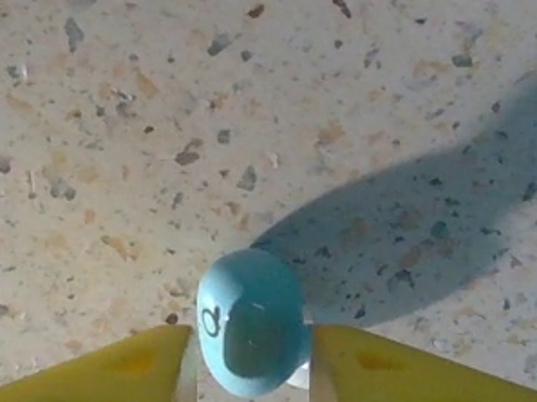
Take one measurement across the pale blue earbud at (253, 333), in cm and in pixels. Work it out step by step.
Physical size ≈ 1.9 cm
Edge pixels: (237, 253), (266, 391)
Size in pixels = √((266 - 237)² + (391 - 253)²) = 141 px
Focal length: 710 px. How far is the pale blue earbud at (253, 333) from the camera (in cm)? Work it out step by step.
Depth = focal length · physical size / size in pixels = 710 · 1.9 / 141 = 9.6 cm
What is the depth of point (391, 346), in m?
0.08
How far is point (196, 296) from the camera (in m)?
0.11
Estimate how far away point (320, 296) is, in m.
0.11
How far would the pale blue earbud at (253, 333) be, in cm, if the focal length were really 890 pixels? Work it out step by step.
Depth = focal length · physical size / size in pixels = 890 · 1.9 / 141 = 12.0 cm
